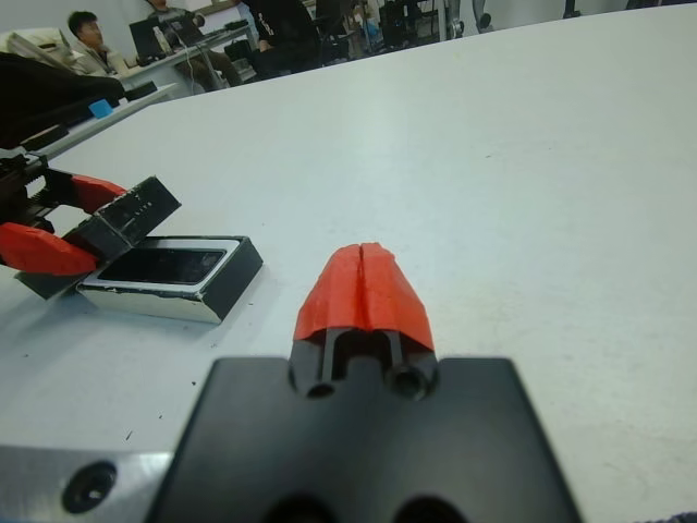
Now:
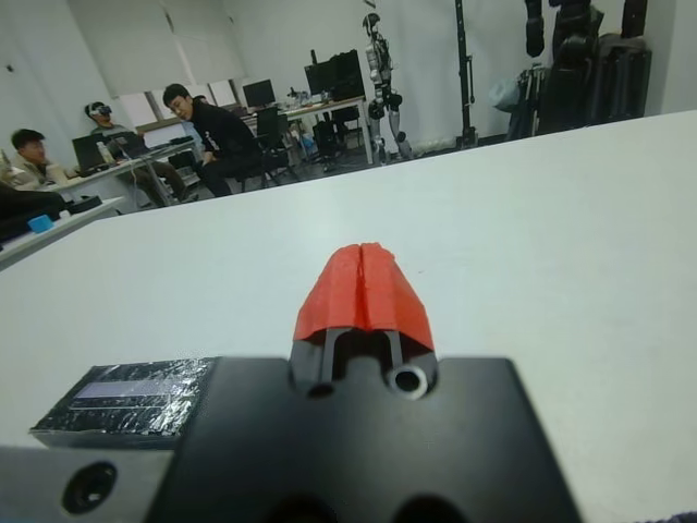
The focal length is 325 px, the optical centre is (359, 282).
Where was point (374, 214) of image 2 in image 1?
[436, 94]
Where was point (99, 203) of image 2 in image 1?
[154, 89]
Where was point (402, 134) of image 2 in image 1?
[486, 17]
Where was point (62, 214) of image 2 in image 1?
[121, 101]
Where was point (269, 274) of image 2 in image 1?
[308, 156]
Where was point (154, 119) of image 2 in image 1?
[209, 2]
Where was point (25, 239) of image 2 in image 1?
[88, 124]
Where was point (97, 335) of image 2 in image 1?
hidden
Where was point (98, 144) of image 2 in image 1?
[154, 29]
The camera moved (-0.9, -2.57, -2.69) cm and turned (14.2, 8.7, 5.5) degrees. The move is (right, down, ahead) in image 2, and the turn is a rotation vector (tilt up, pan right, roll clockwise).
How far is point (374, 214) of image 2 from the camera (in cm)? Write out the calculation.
In image 1: (436, 94)
Lens distortion: small
Corrected for the turn = (436, 94) rotated by (-14.2, -8.7, -5.5) degrees = (368, 189)
Shift in y = 189 - 214 = -25 px
Pixels from centre = 189 - 282 = -93 px
Depth = (focal length × move down - pixels from centre × move ahead) / shift = (325 × (-2.57) - (-93) × (-2.69)) / (-25) = (-835.25 - 250.17) / (-25) = -1085.42 / (-25) = 43.4 cm
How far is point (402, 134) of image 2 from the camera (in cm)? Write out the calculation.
In image 1: (486, 17)
Lens distortion: small
Corrected for the turn = (486, 17) rotated by (-14.2, -8.7, -5.5) degrees = (400, 131)
Shift in y = 131 - 134 = -3 px, too small to triangulate
Depth ≈ 250.7 cm
